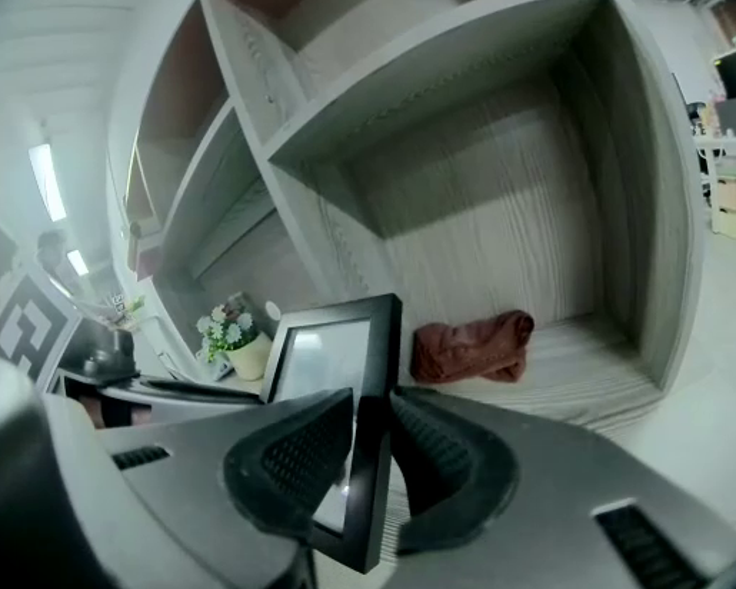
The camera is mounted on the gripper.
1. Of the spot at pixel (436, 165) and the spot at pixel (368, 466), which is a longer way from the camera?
The spot at pixel (436, 165) is deeper.
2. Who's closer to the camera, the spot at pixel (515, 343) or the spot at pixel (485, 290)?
The spot at pixel (515, 343), I think.
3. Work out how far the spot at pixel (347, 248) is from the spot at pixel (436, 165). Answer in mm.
Around 134 mm, point to point.
